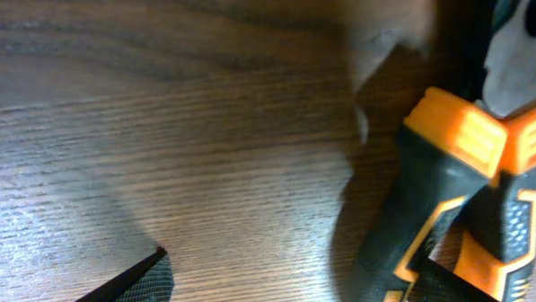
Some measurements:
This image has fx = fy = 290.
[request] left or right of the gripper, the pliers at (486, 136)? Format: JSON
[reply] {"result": "right"}
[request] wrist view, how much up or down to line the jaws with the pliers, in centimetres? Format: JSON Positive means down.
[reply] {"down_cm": -5.0}
